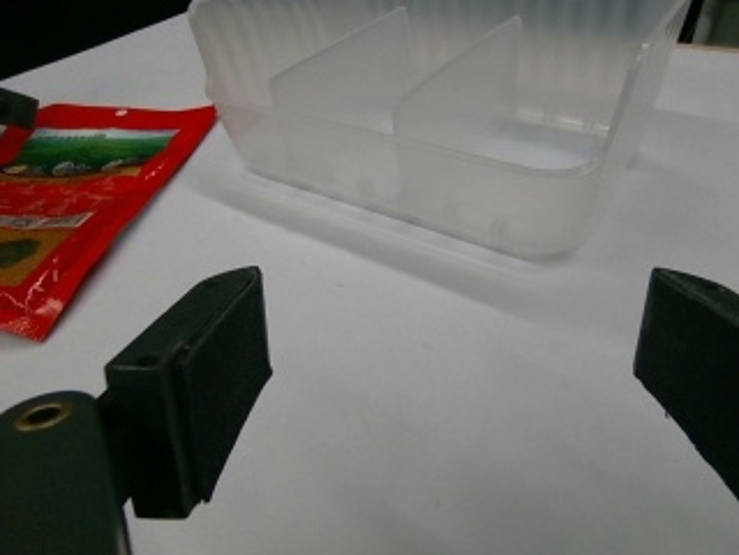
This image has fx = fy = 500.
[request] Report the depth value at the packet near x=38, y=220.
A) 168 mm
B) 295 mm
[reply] B
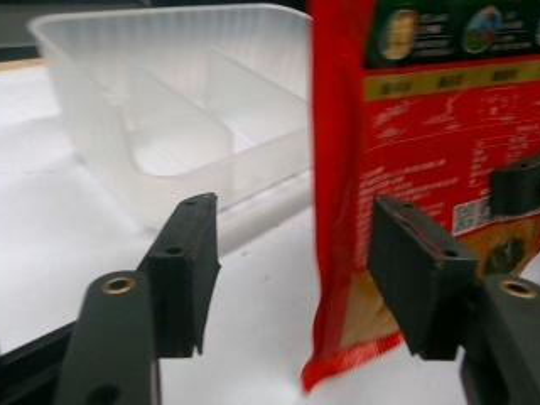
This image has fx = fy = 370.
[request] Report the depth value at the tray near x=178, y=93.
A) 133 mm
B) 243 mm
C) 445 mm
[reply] B
